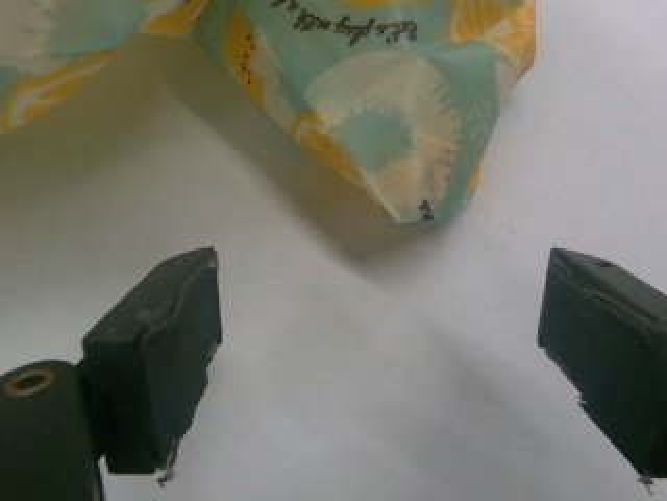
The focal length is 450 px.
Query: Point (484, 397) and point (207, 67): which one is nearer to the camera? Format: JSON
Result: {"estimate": "point (484, 397)"}
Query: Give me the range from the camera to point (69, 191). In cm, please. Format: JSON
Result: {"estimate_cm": 15.2}
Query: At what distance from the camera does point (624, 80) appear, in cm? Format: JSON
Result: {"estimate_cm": 18.8}
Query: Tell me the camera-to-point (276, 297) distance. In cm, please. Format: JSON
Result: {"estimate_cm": 13.8}
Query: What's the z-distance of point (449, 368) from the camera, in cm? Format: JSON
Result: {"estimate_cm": 13.0}
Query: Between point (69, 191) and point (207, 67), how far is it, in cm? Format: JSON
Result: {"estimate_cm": 7.2}
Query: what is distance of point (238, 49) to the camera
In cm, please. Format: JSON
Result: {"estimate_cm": 14.1}
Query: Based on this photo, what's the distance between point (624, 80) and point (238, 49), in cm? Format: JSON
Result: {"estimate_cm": 16.0}
